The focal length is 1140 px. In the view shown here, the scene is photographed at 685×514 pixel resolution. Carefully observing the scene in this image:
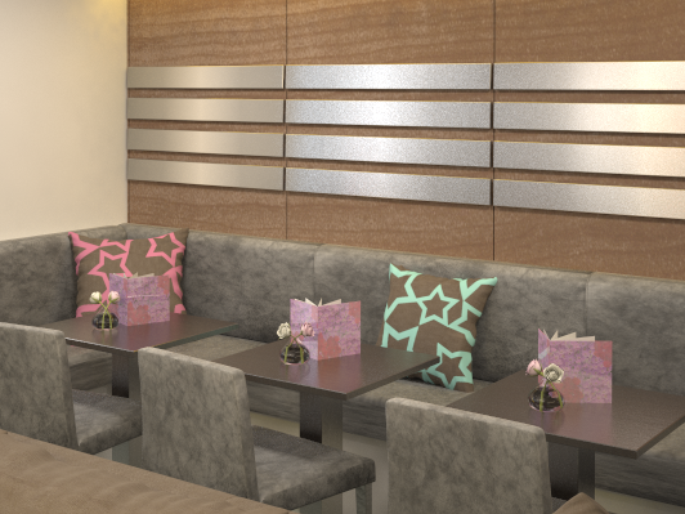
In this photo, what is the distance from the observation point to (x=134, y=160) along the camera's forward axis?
196 inches

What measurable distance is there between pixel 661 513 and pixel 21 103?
2.77 m

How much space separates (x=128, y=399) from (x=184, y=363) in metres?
0.81

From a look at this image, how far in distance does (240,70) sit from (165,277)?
43.3 inches

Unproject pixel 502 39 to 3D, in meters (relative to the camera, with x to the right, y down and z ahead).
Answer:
(0.56, -0.76, 3.95)

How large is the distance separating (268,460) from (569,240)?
4.54 ft

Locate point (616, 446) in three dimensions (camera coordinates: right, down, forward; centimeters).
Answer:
(61, 41, 267)

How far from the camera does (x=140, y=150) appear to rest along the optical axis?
4962mm

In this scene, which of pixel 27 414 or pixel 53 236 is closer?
pixel 27 414

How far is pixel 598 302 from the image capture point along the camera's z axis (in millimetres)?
3704

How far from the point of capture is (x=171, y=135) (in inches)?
190

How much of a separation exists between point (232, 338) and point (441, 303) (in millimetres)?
1013

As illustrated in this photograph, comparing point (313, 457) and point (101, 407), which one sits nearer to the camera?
point (313, 457)

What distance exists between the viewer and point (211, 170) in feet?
15.5

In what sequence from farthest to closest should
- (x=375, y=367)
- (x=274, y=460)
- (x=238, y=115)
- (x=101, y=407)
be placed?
1. (x=238, y=115)
2. (x=101, y=407)
3. (x=375, y=367)
4. (x=274, y=460)

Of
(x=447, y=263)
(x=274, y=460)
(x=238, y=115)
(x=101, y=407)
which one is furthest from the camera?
(x=238, y=115)

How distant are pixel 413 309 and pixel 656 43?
3.88 feet

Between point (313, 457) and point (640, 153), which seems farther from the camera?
point (640, 153)

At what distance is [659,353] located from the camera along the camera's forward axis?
11.9 feet

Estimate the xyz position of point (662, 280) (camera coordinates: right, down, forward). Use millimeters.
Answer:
(987, 65, 3634)

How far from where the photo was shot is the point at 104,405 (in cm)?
360

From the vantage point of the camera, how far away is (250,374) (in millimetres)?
3236

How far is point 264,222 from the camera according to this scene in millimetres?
4628
